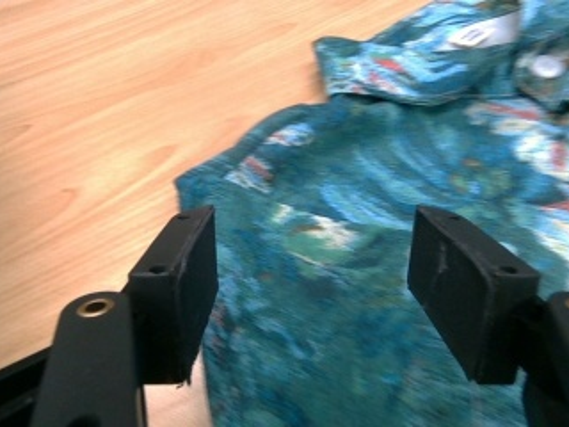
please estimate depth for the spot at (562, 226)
0.139 m.
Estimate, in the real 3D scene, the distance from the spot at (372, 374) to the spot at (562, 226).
0.089 m.
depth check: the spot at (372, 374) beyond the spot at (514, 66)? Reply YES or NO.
NO.
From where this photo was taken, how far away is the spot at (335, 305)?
0.127 m.
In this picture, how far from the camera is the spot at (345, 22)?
0.226 m.
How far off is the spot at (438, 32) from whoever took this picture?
0.198 m.
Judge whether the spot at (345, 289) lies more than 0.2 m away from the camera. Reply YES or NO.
NO.
